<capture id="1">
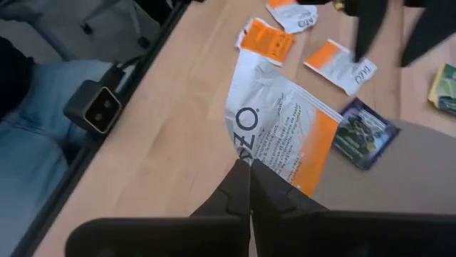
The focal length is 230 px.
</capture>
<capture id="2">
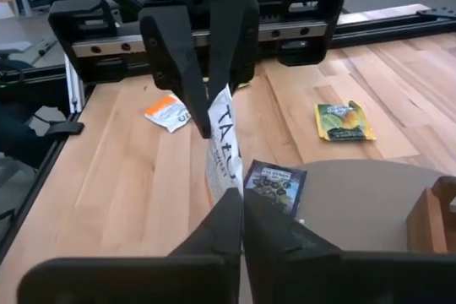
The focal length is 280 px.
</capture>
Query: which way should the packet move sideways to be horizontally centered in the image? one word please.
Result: left
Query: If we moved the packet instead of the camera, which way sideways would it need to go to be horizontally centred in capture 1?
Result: left
